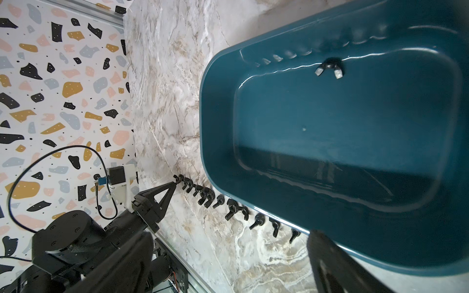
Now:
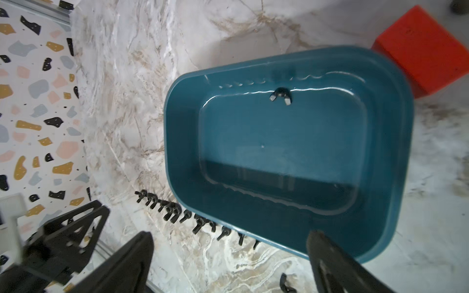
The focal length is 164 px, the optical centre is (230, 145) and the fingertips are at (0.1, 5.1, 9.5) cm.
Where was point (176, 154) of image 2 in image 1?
[210, 139]
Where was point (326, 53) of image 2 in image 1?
out of view
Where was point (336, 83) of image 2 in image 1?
[410, 41]
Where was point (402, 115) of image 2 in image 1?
out of view
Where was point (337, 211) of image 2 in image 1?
[405, 208]
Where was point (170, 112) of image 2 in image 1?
[205, 96]
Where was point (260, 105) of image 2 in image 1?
[303, 82]
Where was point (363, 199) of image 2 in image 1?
[447, 195]
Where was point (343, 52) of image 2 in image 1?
out of view
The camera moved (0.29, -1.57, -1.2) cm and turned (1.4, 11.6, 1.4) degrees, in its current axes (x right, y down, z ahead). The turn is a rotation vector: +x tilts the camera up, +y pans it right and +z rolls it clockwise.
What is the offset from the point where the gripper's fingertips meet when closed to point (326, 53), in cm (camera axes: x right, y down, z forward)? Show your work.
Same point in image 1: out of view, so can't triangulate
Depth ≈ 12.3 cm
Right of the camera ≈ 7.1 cm
Down from the camera ≈ -6.4 cm
From the fingertips = (right, down, depth) − fingertips = (7.1, -6.4, 12.3) − (0.1, 5.1, 9.5) = (7.0, -11.5, 2.8) cm
Between the fingers? no
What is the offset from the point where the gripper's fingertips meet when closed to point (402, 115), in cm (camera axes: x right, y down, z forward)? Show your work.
Same point in image 1: out of view, so can't triangulate
Depth ≈ 10.5 cm
Right of the camera = (x − centre x) × depth ÷ focal length = (402 − 230) × 10.5 ÷ 164 = 11.0 cm
Down from the camera = (y − centre y) × depth ÷ focal length = (115 − 145) × 10.5 ÷ 164 = -1.9 cm
From the fingertips = (right, down, depth) − fingertips = (11.0, -1.9, 10.5) − (0.1, 5.1, 9.5) = (10.9, -7.0, 1.0) cm
Between the fingers? no
